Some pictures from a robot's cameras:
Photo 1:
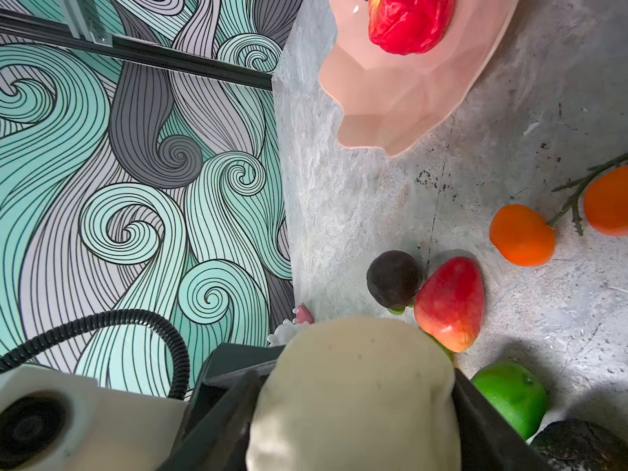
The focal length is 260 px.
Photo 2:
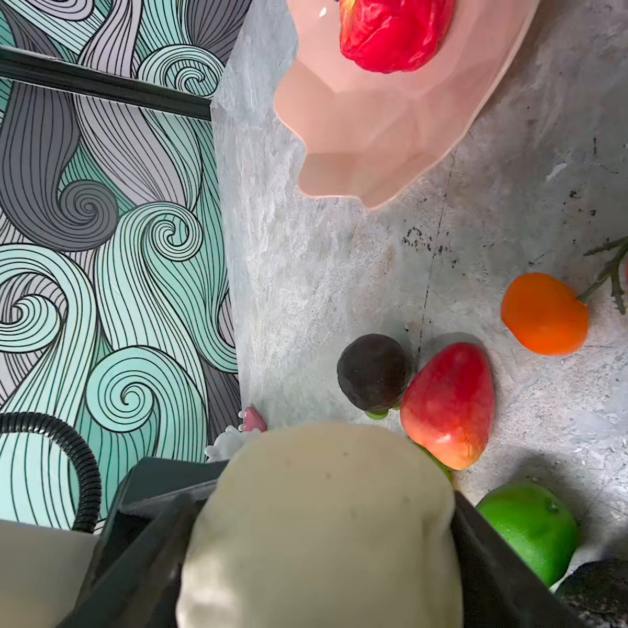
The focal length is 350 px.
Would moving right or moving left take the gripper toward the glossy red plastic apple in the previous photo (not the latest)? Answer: Right.
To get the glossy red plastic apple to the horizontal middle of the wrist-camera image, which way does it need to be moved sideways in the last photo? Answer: Left.
